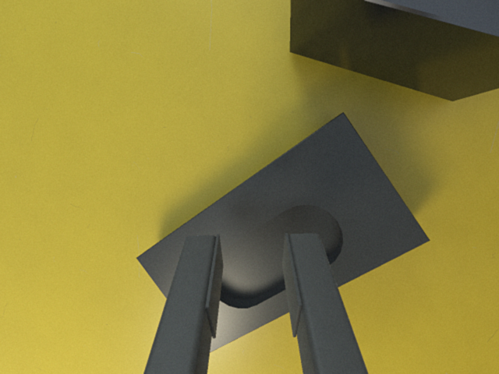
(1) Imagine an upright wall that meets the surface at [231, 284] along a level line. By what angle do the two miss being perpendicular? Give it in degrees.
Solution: 0
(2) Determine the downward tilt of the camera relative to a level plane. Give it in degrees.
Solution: 77
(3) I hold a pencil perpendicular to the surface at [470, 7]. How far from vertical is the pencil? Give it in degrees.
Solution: 0
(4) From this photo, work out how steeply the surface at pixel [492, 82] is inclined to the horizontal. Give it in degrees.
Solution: 90
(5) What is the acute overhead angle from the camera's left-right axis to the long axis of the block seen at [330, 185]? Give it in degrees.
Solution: 36
